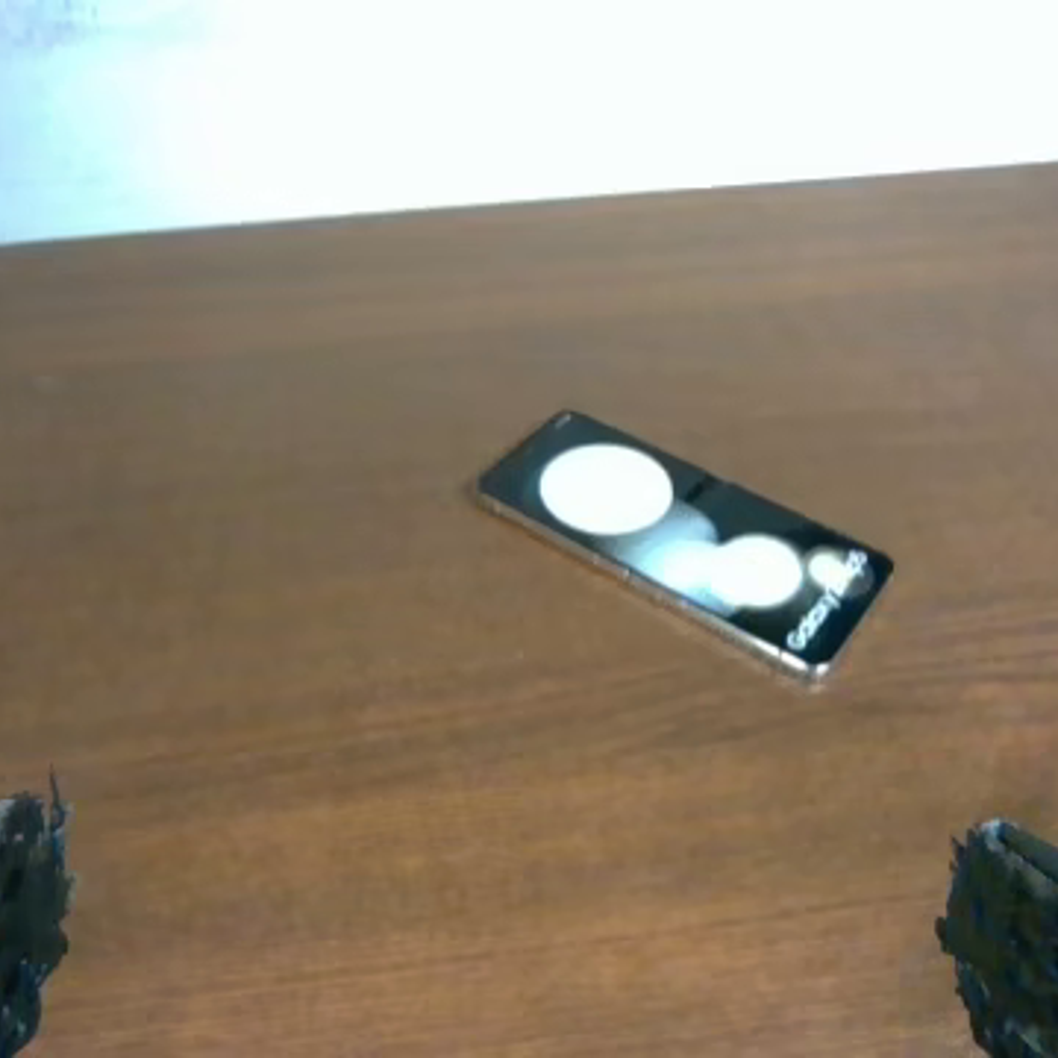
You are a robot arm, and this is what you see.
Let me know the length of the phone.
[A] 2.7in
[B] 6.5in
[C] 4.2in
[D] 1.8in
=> B
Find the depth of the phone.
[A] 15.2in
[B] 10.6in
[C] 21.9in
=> A
